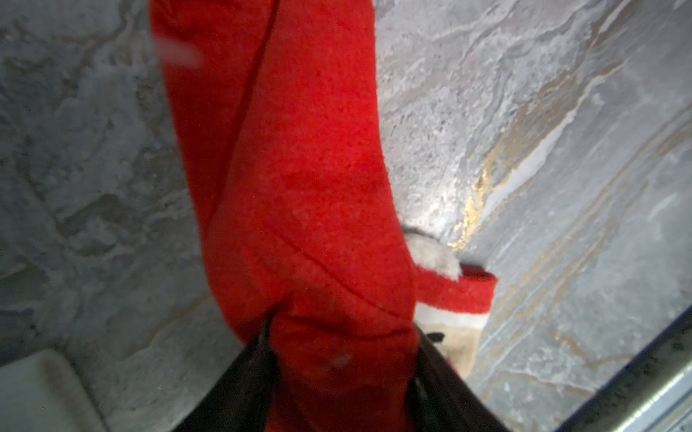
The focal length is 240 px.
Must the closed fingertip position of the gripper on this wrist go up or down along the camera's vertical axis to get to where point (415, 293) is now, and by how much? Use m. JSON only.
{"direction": "up", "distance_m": 0.023}

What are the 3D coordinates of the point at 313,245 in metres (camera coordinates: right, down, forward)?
(-0.009, 0.012, 0.077)

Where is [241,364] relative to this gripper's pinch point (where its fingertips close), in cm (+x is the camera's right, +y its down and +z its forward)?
(-3.0, -0.6, -2.3)

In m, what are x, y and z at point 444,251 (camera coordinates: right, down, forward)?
(0.039, 0.016, 0.090)

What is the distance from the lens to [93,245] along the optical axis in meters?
0.09

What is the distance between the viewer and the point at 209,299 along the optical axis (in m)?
0.09

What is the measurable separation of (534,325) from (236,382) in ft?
0.37

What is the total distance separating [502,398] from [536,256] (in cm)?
6.1

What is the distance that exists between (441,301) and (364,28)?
0.299 feet

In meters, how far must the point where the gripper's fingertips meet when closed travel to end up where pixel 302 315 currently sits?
0.03

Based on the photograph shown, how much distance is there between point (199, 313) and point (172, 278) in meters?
0.02

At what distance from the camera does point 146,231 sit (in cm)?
8.9

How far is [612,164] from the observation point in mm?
91

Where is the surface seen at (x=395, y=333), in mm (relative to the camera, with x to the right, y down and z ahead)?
(17, 38, 76)

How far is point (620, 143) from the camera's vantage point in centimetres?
9.0

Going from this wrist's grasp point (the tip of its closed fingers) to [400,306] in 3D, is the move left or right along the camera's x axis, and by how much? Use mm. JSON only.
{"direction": "right", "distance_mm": 19}

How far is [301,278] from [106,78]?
0.09 m

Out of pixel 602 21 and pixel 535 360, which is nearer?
pixel 602 21

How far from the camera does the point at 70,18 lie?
78mm

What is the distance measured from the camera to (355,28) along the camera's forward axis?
0.08 meters

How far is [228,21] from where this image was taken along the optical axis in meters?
0.08

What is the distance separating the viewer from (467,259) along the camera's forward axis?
0.310 ft

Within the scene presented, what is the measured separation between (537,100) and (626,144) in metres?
0.04
